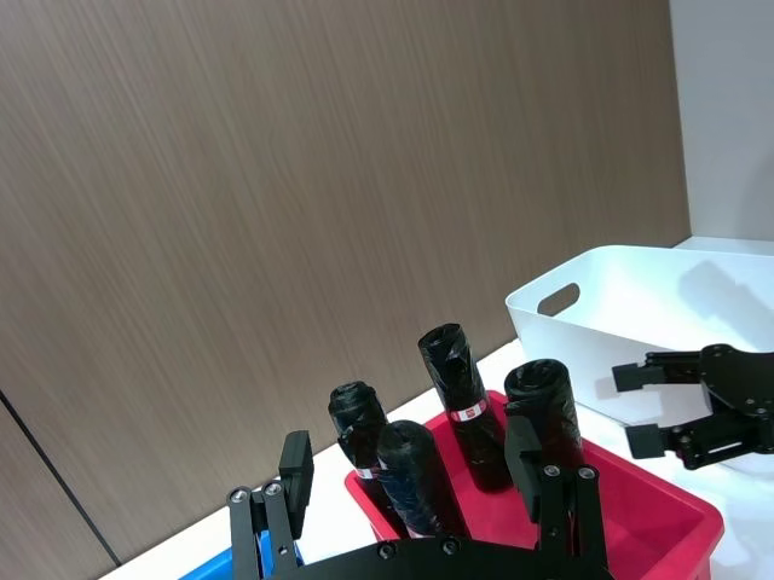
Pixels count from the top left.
What is the longest dimension of the black tube at column 444, row 349? Tell me briefly.
Probably 16.1 centimeters.
How wide does the black tube at column 444, row 349 measure? Tell me briefly.
It measures about 4.1 centimeters.
i need the depth for the black tube at column 444, row 349
Tell me briefly.
41.0 centimeters from the camera.
